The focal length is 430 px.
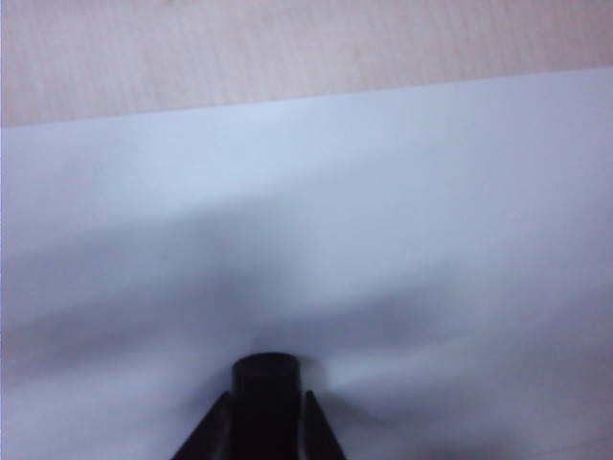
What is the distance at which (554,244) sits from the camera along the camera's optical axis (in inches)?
4.30

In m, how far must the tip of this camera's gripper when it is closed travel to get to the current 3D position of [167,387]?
0.024

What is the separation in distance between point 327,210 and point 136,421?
65mm

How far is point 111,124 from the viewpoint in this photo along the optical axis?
93 millimetres

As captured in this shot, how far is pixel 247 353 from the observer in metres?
0.101

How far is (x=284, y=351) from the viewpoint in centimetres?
10.3

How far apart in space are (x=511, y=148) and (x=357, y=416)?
0.246 feet

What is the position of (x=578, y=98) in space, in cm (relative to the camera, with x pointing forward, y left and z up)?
(10.7, -6.5, 3.2)

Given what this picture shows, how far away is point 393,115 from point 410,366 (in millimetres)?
61

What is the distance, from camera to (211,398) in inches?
3.98

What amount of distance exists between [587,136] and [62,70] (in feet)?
0.400

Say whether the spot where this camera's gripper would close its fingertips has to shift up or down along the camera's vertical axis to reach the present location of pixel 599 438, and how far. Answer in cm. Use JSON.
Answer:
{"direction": "down", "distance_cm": 1.9}

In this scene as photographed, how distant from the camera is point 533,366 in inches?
4.38

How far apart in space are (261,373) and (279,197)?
0.127 feet

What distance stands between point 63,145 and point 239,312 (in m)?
0.052

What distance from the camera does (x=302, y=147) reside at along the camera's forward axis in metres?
0.099

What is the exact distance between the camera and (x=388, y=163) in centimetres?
10.2

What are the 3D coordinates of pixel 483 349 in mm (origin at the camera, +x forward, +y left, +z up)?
(109, -43, -30)

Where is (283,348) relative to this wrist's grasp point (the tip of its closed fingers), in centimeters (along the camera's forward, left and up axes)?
(0.7, -0.2, 0.9)

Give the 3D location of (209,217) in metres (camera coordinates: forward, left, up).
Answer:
(0.098, 0.023, 0.003)

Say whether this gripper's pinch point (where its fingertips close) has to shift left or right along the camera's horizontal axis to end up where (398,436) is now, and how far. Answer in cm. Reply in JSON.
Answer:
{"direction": "right", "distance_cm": 3.0}

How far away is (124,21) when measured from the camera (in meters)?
0.092
